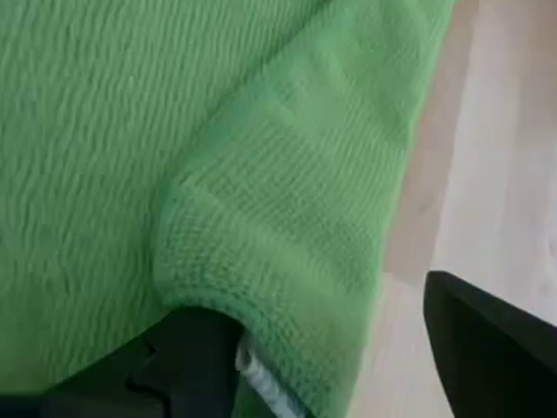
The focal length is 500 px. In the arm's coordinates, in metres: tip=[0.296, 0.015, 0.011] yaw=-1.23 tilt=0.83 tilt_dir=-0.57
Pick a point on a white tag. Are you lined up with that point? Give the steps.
White tag: at (271, 386)
Going straight down, the gripper lands at: (313, 291)
Gap right in the image ≈ -0.014 m
Gap up in the image ≈ -0.018 m
Image right, in the arm's axes = (cos(yaw), sin(yaw)) = (cos(-1.23), sin(-1.23)) = (0.334, -0.942)
Image up, in the arm's axes = (-sin(yaw), cos(yaw)) = (0.942, 0.334)
Move = gap right × image right + gap up × image up = -0.014 × (0.334, -0.942) + (-0.018) × (0.942, 0.334) = (-0.022, 0.007) m
New position = tip + move = (0.296, 0.015) + (-0.022, 0.007) = (0.274, 0.022) m
Length of the move = √((-0.022)² + 0.007²) = 0.023 m
Lined up (within 0.02 m)? 0.023 ≥ 0.02, so no
